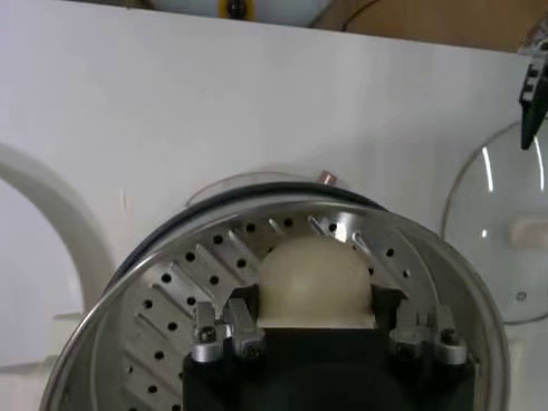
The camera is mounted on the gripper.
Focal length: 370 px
What distance is the cover at [540, 225] from the camera at? Use inches. No need to be exact.
Answer: 17 inches
What distance is the bun at [315, 279] from the camera at? Use inches. No need to be exact.
Answer: 8 inches
What distance is the steamer at [162, 313] from the camera at? Use inches. No need to be exact.
Answer: 11 inches
What distance is the spot at pixel [105, 58] from the camera at? Use inches. No need to be exact.
Answer: 14 inches
What distance is the spot at pixel [192, 181] from the camera at? Use inches. No need to be exact.
Answer: 16 inches
What distance is the spot at pixel [371, 190] from the camera at? Use inches. No need to be exact.
Answer: 17 inches
